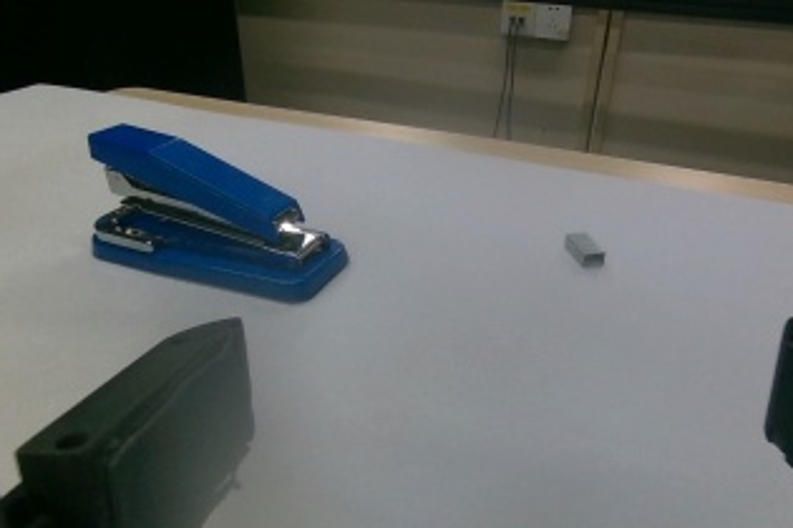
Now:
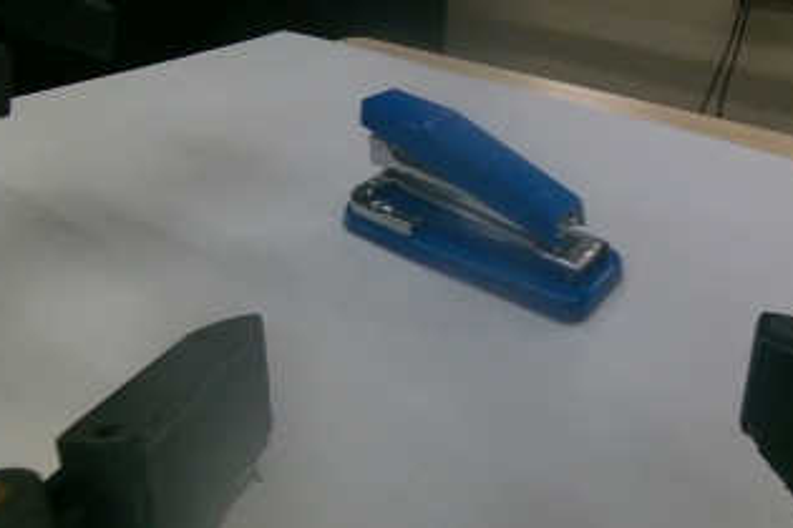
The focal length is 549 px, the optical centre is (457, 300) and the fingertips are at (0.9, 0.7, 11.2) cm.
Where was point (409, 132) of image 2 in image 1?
[135, 159]
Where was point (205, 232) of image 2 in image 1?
out of view
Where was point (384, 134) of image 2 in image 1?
[115, 164]
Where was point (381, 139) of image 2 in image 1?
[115, 170]
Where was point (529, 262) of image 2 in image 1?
[262, 259]
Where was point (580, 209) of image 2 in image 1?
[298, 208]
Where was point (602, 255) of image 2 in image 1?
[325, 244]
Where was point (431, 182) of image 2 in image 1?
[168, 203]
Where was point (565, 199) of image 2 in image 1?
[282, 202]
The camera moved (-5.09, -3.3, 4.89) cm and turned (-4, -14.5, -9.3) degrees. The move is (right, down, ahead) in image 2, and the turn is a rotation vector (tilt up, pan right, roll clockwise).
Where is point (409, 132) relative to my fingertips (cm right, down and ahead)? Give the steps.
Match in image 1: (135, 159)
Lens distortion: small
Corrected for the turn = (135, 159) rotated by (4, 14.5, 9.3) degrees = (322, 98)
Shift in x = 322 − 409 = -87 px
Pixels from centre = 322 − 457 = -135 px
Depth = (focal length × move right − pixels from centre × move ahead) / shift = (549 × (-5.09) − (-135) × 4.89) / (-87) = (-2794.41 − (-660.15)) / (-87) = -2134.26 / (-87) = 24.5 cm
Right of the camera = (x − centre x) × depth / focal length = (409 − 457) × 24.5 / 549 = -2.1 cm
Down from the camera = (y − centre y) × depth / focal length = (132 − 300) × 24.5 / 549 = -7.5 cm
From the fingertips = (right, down, depth) − fingertips = (-2.1, -7.5, 24.5) − (0.9, 0.7, 11.2) = (-3.0, -8.2, 13.3) cm
Between the fingers? no
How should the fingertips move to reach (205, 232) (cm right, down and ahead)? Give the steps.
Match in image 1: out of view, so can't triangulate
Depth ≈ 27.0 cm
Right of the camera = (x − centre x) × depth / focal length = (205 − 457) × 27.0 / 549 = -12.4 cm
Down from the camera = (y − centre y) × depth / focal length = (232 − 300) × 27.0 / 549 = -3.3 cm
From the fingertips = (right, down, depth) − fingertips = (-12.4, -3.3, 27.0) − (0.9, 0.7, 11.2) = (-13.3, -4.0, 15.8) cm
Between the fingers? no
